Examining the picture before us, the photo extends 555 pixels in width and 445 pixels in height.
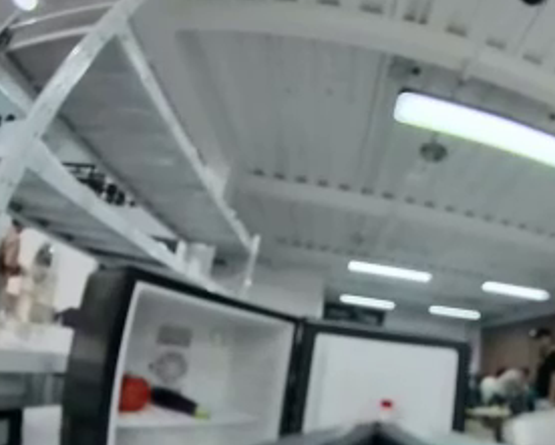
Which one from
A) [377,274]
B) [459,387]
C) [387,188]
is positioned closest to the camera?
[459,387]

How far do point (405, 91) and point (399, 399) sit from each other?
1.501 m

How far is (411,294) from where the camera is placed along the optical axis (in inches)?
162.91

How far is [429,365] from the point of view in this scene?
0.565m

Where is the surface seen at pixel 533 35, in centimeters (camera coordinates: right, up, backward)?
(124.7, 108.2, -114.4)

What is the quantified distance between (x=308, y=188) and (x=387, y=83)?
1.518 m

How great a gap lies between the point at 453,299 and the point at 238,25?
4298mm

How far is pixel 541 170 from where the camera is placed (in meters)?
1.905

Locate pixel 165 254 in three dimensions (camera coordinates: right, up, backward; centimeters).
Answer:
(-44.0, -11.7, -122.0)

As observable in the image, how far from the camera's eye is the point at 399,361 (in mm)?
587

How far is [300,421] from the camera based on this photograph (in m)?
0.583

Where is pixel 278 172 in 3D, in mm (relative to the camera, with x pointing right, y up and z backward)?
(2, 517, -3204)

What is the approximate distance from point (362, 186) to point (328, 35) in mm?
1740

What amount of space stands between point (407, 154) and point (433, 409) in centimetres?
224.6

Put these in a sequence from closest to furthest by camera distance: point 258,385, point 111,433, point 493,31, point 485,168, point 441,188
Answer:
point 111,433, point 258,385, point 493,31, point 485,168, point 441,188

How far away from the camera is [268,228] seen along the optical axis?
4.489m

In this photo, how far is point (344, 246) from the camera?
4.391 meters

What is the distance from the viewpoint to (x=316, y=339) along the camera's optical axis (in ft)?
2.152

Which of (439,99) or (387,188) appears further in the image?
(387,188)

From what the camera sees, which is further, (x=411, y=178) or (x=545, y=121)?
(x=411, y=178)

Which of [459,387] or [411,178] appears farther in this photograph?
[411,178]

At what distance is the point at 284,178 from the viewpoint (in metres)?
3.268

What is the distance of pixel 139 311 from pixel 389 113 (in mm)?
2032
